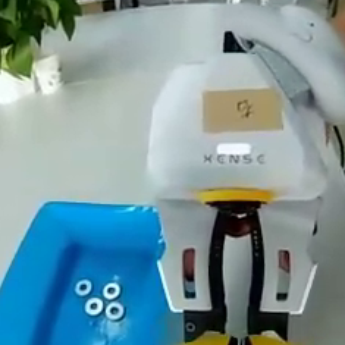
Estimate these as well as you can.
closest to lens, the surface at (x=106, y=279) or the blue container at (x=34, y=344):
the blue container at (x=34, y=344)
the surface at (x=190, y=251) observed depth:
155 mm
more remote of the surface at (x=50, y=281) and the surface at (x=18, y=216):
the surface at (x=18, y=216)
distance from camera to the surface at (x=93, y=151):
408 mm
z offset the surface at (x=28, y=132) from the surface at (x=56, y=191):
131 mm
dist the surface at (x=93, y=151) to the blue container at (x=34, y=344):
261 mm
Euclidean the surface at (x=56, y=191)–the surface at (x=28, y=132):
191 mm
